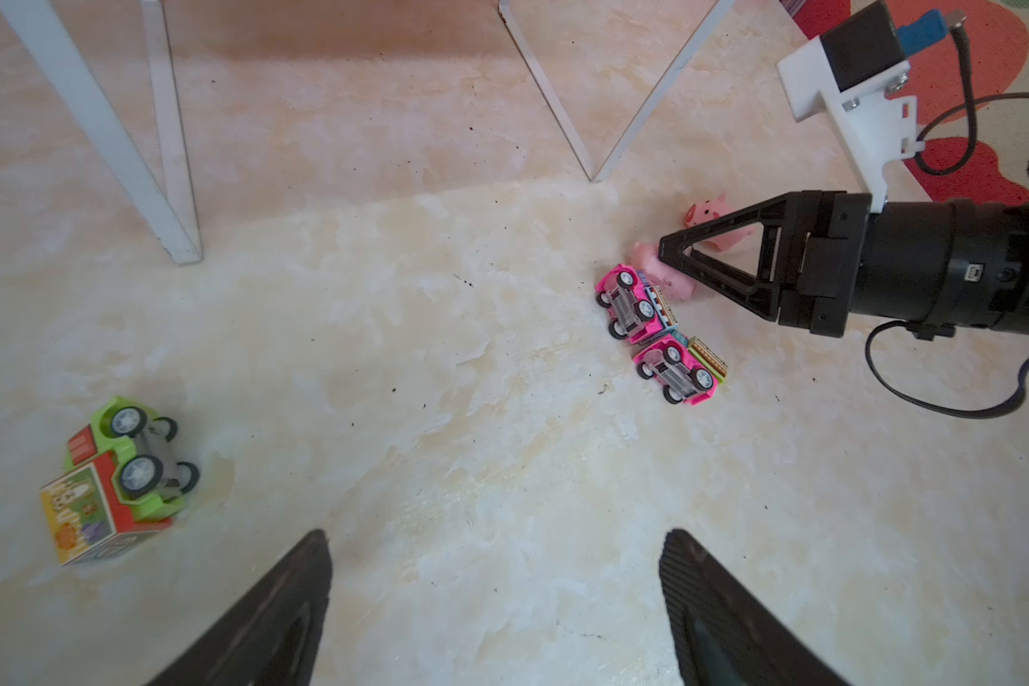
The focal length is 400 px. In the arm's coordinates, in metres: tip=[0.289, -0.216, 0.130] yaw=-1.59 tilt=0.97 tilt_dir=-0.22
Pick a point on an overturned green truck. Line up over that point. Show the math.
Overturned green truck: pixel (117, 470)
Going straight down, the gripper lands at: (432, 542)
Error right in the picture ≈ -0.125 m
Error up in the picture ≈ 0.024 m
Picture right, in the arm's axes = (cos(yaw), sin(yaw)) = (cos(-1.59), sin(-1.59)) = (-0.019, -1.000)
Picture up, in the arm's axes = (-sin(yaw), cos(yaw)) = (1.000, -0.019)
Move = error right × picture right + error up × picture up = -0.125 × (-0.019, -1.000) + 0.024 × (1.000, -0.019) = (0.026, 0.125) m
Target = tip + move = (0.289, -0.216) + (0.026, 0.125) = (0.315, -0.091) m
Length of the move = √(0.026² + 0.125²) = 0.128 m
Lined up to begin with (within 0.02 m)? 0.128 ≥ 0.02, so no
